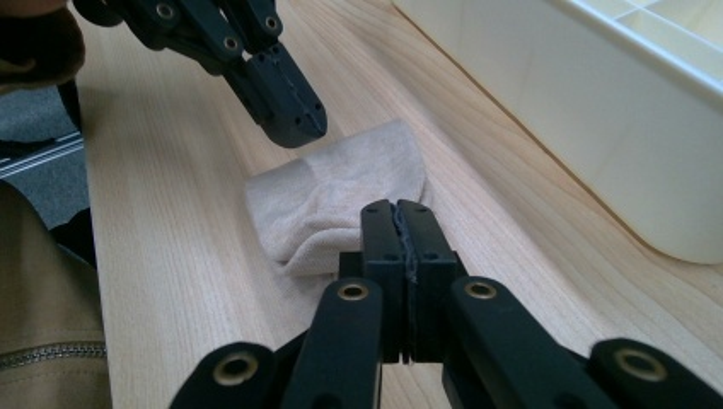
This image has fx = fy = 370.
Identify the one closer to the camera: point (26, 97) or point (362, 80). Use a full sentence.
Out of point (26, 97) and point (362, 80), closest to the camera is point (362, 80).

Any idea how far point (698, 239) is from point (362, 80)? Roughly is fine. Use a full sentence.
The direct distance between point (698, 239) and point (362, 80) works out to 19 cm.

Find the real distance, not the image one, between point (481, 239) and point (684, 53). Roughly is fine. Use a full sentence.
The real-world distance between point (481, 239) and point (684, 53) is approximately 13 cm.

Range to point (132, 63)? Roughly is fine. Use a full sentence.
Seen from the camera, point (132, 63) lies at a depth of 28 cm.

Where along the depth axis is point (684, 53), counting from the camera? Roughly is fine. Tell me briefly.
The picture puts point (684, 53) at a depth of 17 cm.

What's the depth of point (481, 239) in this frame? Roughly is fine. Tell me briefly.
The z-distance from the camera to point (481, 239) is 17 cm.

